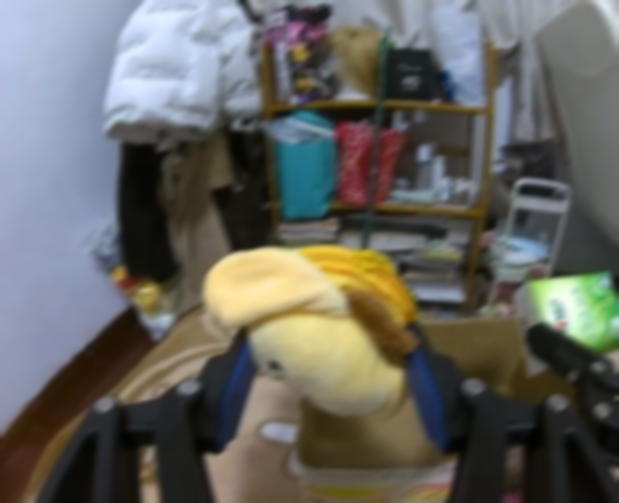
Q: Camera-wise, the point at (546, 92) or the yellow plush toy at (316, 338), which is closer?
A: The yellow plush toy at (316, 338)
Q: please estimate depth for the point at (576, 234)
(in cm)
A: ~95.0cm
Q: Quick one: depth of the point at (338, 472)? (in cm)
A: ~14.4cm
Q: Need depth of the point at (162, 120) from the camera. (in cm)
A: ~54.1cm
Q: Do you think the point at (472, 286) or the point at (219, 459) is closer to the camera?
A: The point at (219, 459)
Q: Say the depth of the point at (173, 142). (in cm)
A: ~75.7cm
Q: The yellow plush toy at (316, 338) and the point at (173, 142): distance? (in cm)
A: ~84.0cm
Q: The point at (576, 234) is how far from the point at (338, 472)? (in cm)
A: ~144.1cm
